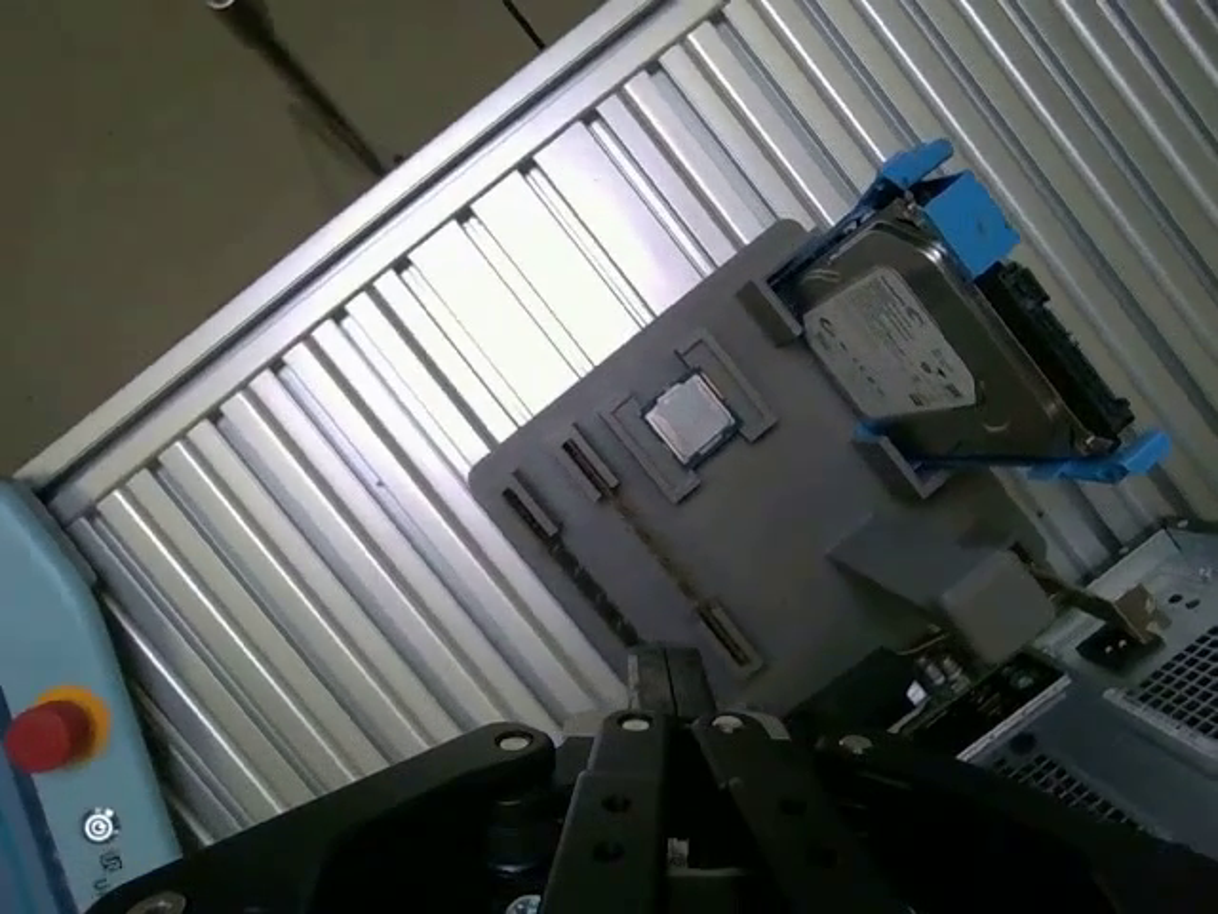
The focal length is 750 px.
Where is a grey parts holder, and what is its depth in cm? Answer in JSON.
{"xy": [682, 496], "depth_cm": 35.8}
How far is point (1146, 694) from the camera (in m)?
0.310
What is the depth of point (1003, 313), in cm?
22.5
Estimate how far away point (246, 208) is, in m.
1.061
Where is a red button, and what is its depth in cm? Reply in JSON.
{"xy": [48, 737], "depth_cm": 32.4}
